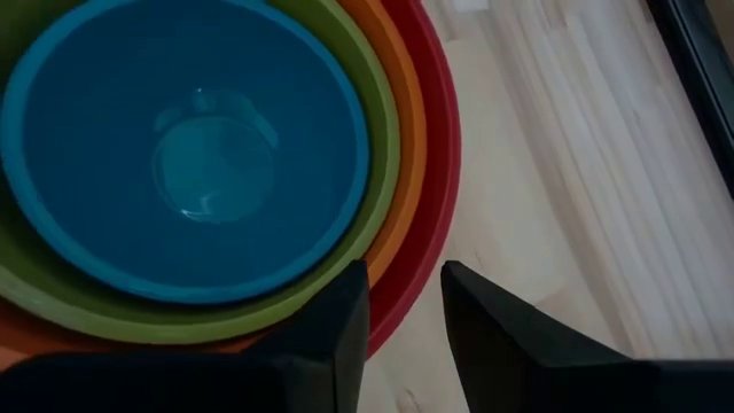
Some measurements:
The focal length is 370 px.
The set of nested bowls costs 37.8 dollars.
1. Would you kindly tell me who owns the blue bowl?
I'm sorry, but I can't tell who owns it from the photo.
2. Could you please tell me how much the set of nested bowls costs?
37.8 dollars.
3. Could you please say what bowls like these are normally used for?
They are normally used for holding, mixing or serving food.
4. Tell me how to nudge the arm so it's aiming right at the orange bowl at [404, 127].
0.008 meters to the right, 0.027 meters up
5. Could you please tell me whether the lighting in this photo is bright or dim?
Rather dim.
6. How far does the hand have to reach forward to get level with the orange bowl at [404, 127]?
0.101 meters
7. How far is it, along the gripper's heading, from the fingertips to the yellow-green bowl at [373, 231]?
0.069 meters
